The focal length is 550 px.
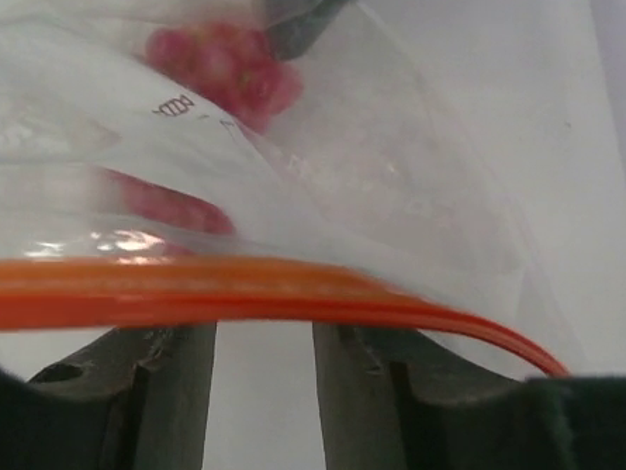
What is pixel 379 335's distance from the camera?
92 millimetres

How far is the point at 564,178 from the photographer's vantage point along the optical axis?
1.346ft

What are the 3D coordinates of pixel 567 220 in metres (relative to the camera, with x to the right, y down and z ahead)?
(0.180, -0.011, 0.405)

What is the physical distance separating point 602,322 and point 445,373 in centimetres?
38.7

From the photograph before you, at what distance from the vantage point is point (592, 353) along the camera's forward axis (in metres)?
0.40

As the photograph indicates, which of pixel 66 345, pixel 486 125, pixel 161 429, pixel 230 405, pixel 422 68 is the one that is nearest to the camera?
pixel 161 429

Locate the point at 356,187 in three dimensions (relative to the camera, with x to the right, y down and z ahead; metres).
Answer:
(0.022, -0.025, 0.292)

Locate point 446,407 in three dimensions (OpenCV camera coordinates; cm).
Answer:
(1.0, 1.3, 4.4)

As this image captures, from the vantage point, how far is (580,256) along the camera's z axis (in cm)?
40.7

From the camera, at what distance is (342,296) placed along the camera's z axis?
110mm

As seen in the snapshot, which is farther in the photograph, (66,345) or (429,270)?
(429,270)

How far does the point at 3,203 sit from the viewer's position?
181 millimetres

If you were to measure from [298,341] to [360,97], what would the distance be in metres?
0.14

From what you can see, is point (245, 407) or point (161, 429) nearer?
point (161, 429)

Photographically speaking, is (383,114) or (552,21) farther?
(552,21)

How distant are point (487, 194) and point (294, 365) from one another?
6.91 inches

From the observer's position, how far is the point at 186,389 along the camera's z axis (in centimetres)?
9.0

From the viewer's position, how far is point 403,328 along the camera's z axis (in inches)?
3.80

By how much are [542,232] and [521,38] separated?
144mm

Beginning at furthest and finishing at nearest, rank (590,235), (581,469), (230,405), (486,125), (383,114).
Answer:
(590,235), (486,125), (383,114), (230,405), (581,469)

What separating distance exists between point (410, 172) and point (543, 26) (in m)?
0.21

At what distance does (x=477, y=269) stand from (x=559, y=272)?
3.33 inches

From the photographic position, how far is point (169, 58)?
0.677 feet
